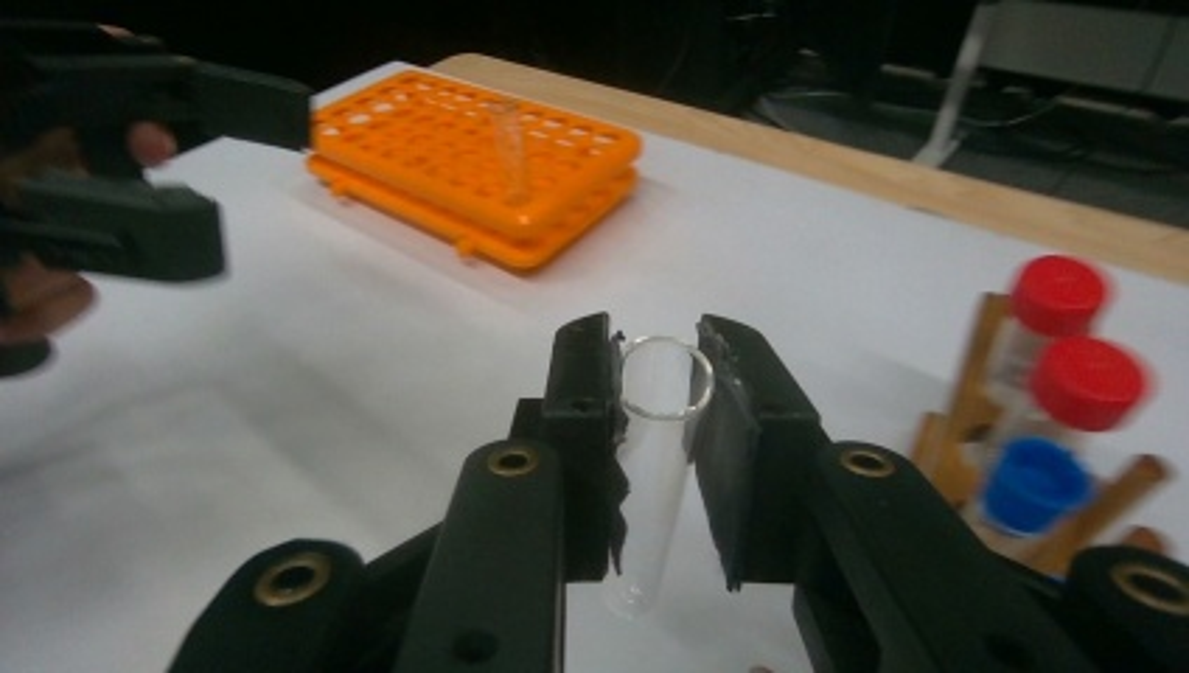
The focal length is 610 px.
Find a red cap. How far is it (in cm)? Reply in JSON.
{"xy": [1086, 382], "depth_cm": 13.2}
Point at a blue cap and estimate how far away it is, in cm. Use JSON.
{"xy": [1038, 483], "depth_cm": 12.4}
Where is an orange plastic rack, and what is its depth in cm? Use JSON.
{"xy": [534, 178], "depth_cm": 37.5}
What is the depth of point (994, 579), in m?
0.053
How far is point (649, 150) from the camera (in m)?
0.484
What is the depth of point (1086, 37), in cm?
131.6
